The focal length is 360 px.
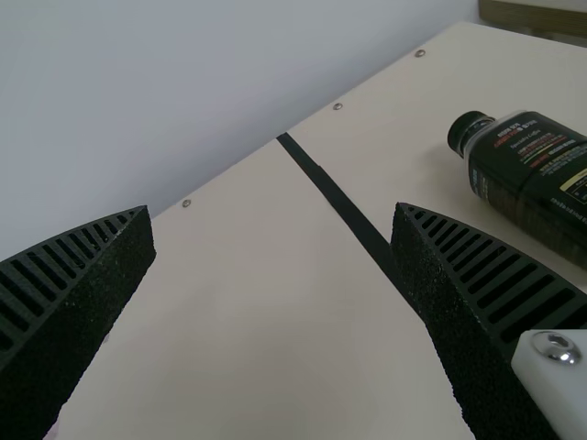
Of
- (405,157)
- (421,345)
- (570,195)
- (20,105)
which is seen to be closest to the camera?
(570,195)

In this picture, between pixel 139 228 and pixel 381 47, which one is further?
pixel 381 47

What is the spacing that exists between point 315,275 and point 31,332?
28.9cm

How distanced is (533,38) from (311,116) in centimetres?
28.5

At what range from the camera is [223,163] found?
1.879 ft

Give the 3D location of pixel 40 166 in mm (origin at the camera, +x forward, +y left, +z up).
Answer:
(479, 341, 72)

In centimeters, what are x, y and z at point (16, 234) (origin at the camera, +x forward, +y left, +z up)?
(52.1, 40.7, -2.1)

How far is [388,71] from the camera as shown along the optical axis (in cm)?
50.7

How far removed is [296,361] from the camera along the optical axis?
0.300 metres

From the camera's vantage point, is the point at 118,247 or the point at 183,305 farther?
the point at 183,305

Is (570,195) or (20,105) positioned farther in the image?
(20,105)

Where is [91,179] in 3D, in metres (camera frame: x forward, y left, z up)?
(0.513, 0.291, 0.058)

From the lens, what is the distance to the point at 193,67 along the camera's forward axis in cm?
47.7

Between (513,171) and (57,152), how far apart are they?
52.5 centimetres

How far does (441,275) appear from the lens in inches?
3.41

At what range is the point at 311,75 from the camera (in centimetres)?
54.0

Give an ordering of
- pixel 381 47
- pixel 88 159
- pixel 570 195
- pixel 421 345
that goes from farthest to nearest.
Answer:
pixel 381 47, pixel 88 159, pixel 421 345, pixel 570 195

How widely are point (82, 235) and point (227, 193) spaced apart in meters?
0.395

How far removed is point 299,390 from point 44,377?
0.797ft

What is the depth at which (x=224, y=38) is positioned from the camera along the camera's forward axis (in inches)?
18.55

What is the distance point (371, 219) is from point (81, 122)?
1.286 ft

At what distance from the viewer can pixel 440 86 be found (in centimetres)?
44.2

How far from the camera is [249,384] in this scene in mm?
305
